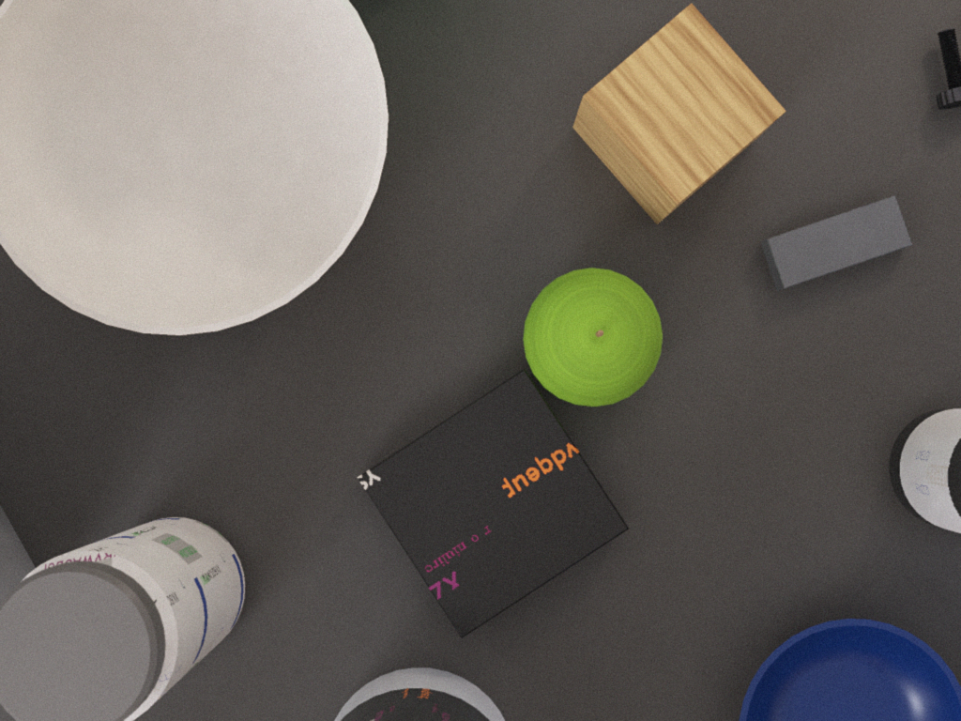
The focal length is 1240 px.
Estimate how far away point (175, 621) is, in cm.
44.1
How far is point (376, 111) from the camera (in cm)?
52.1
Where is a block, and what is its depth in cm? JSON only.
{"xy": [675, 114], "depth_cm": 51.6}
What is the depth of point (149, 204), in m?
0.571
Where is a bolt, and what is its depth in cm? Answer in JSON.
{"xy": [951, 70], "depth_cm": 56.5}
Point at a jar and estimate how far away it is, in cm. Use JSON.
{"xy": [116, 621], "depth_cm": 42.1}
